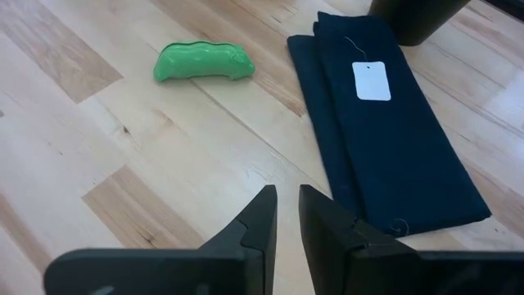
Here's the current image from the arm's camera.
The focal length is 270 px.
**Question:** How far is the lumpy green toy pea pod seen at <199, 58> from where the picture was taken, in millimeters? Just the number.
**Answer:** 241

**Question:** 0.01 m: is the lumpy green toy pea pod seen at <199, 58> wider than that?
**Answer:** Yes.

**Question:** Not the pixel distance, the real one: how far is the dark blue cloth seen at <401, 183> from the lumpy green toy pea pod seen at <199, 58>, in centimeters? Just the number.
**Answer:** 20.9

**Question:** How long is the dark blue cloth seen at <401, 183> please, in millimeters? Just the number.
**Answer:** 229

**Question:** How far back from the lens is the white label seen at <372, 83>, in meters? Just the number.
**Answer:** 0.279

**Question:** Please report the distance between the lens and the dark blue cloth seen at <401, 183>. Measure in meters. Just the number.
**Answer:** 0.228

